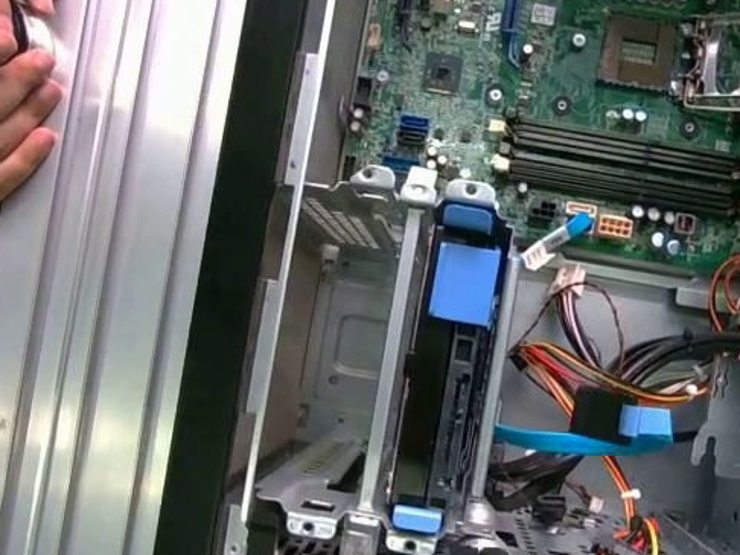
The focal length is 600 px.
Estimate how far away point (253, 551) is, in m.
0.20
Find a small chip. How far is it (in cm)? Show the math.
Pixel: (443, 67)
Opposite edges: (439, 92), (446, 54)
Apparent span = √((446 - 439)² + (92 - 54)²) = 39 px
Actual span ≈ 2.3 cm
Distance from the camera = focal length · actual span / apparent span = 600 · 2.3 / 39 = 35.4 cm
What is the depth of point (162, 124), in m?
0.38
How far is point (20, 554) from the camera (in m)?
0.38
